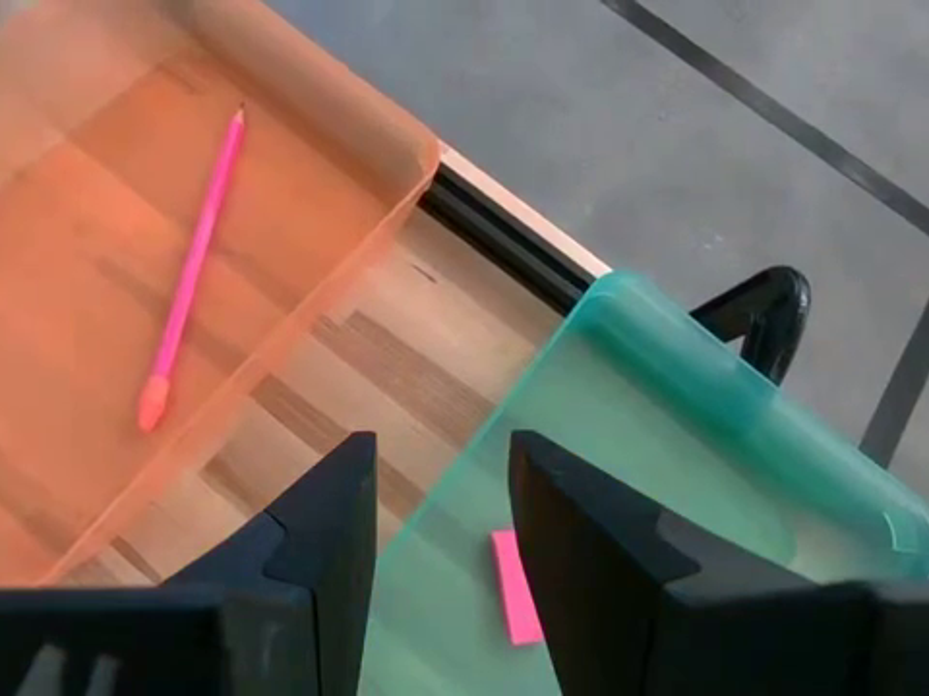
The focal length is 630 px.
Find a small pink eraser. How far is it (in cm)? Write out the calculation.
Location: (523, 627)
Opposite edges: (499, 530), (528, 642)
Size in the image = sqrt((528 - 499)**2 + (642 - 530)**2) = 116 px
Real size ~ 5.1 cm
Depth = focal length * real size / size in the image = 630 * 5.1 / 116 = 27.7 cm
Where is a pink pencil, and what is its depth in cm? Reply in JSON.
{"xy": [153, 399], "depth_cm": 29.8}
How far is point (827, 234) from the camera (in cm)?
146.7
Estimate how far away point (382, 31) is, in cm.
144.6
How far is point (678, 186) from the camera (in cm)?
144.2
